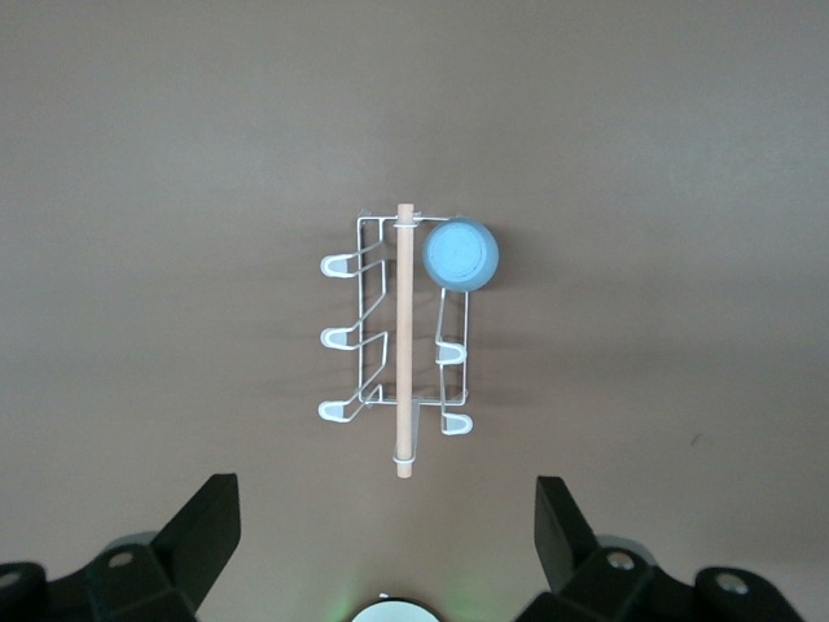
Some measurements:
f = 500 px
Prompt: Looking at the image, is the light-blue plastic cup seen at (459, 249) situated on the gripper's left or right?
Response: Right.

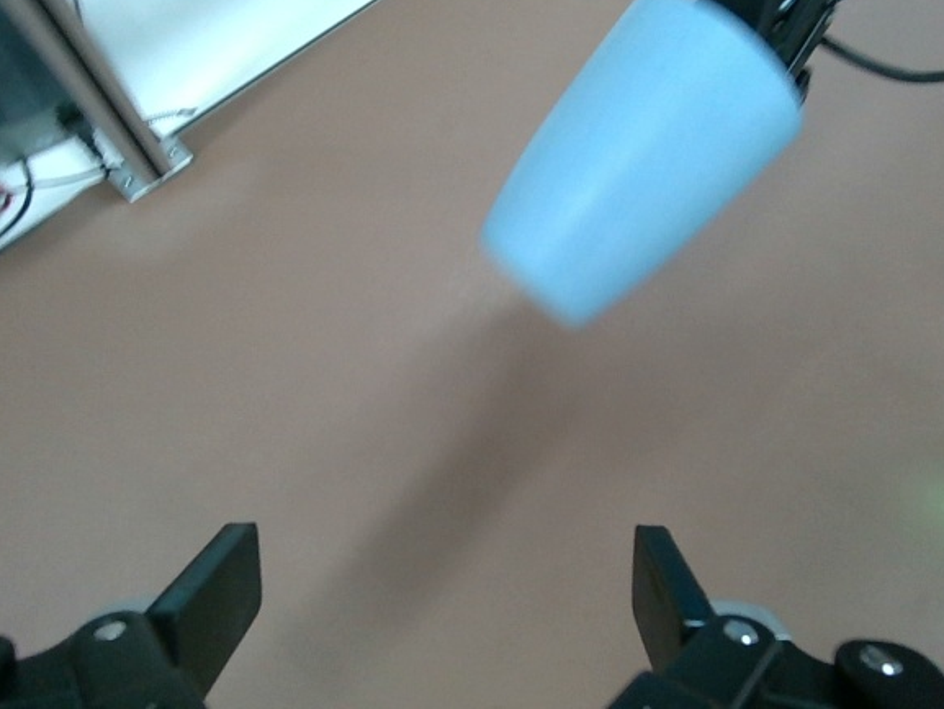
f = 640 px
Prompt: Looking at the image, is the light-blue plastic cup seen at (683, 103) situated on the gripper's left or right?
Response: Right.

